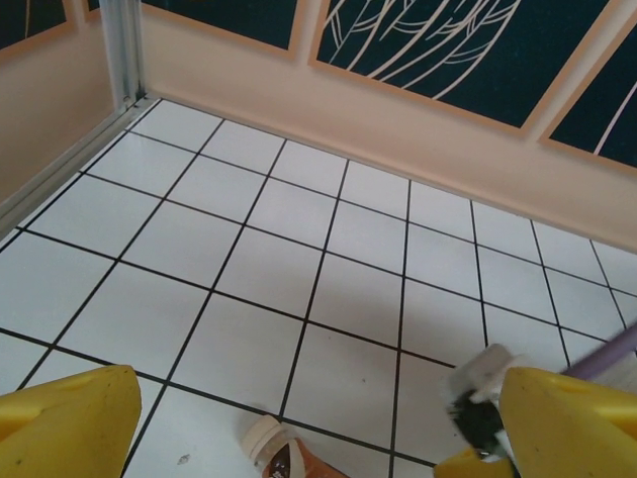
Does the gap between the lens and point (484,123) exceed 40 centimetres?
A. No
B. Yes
B
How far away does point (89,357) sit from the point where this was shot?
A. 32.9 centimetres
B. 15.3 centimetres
A
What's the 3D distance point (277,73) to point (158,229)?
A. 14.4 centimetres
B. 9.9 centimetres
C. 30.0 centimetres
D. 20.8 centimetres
C
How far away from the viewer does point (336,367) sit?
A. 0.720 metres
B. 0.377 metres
B
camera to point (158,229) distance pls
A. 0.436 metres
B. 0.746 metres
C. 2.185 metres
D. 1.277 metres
A
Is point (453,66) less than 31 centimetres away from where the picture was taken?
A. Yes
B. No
B
